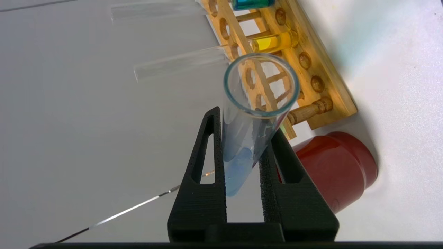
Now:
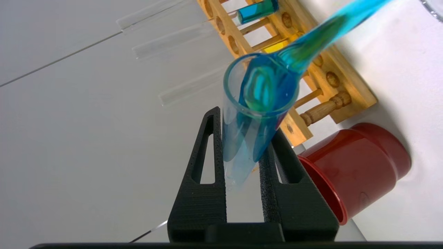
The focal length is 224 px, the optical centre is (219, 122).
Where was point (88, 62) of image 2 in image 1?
[44, 23]
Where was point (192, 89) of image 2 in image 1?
[165, 75]
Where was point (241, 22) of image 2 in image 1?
[234, 7]
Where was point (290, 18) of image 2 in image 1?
[284, 15]
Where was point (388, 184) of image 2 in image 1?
[357, 193]
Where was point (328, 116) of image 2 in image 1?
[306, 121]
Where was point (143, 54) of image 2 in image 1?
[114, 28]
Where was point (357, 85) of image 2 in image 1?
[341, 92]
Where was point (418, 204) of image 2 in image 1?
[375, 214]
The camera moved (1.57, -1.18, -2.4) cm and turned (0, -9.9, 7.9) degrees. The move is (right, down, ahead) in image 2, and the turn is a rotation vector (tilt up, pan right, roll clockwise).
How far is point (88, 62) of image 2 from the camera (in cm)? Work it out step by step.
Match in image 1: (44, 23)
Lens distortion: small
Without the rotation = (44, 23) rotated by (0, 9.9, -7.9) degrees = (89, 54)
Parallax in y = 54 − 62 = -8 px, too small to triangulate
Depth by eye ≈ 48.0 cm
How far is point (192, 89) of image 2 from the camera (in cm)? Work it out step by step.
Match in image 1: (165, 75)
Lens distortion: small
Without the rotation = (165, 75) rotated by (0, 9.9, -7.9) degrees = (199, 81)
Parallax in y = 81 − 89 = -8 px, too small to triangulate
Depth by eye ≈ 46.2 cm
